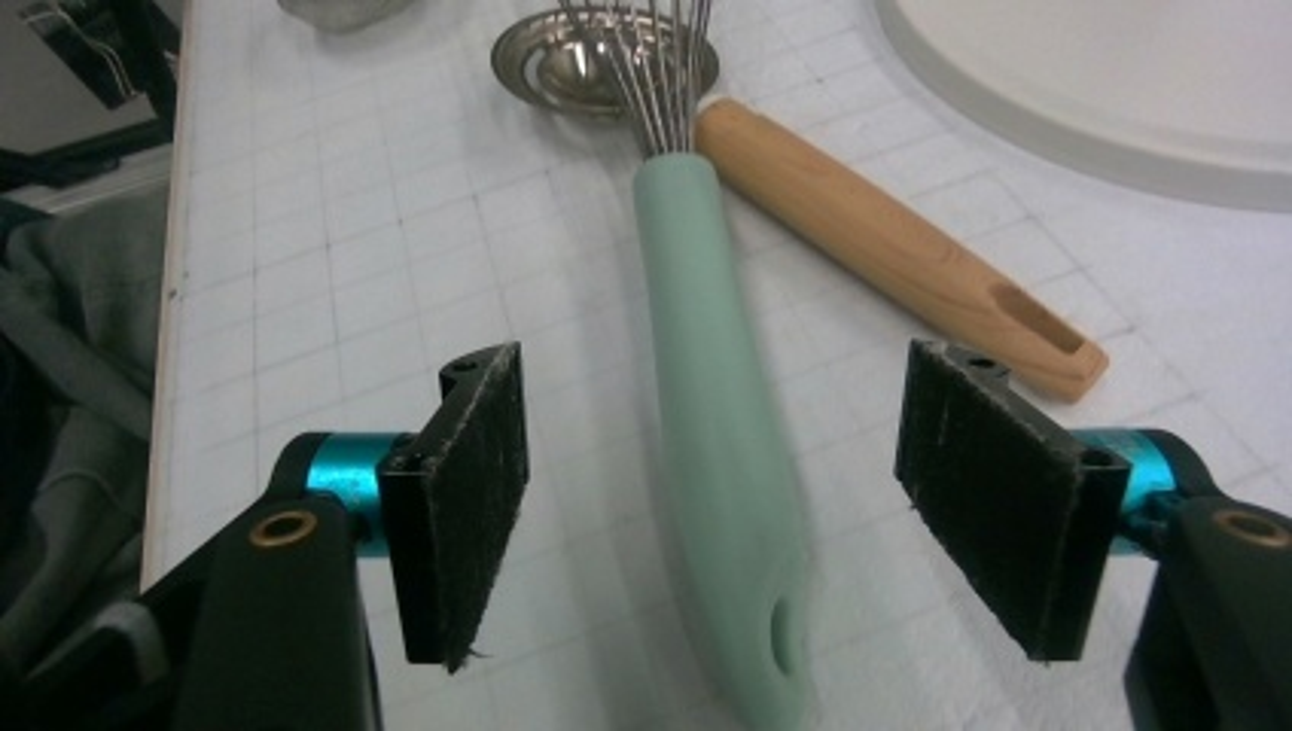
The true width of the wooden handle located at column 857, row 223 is 19mm.
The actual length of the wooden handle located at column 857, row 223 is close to 116mm.
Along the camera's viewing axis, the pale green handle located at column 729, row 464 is 129mm out.
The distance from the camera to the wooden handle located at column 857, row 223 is 162mm.
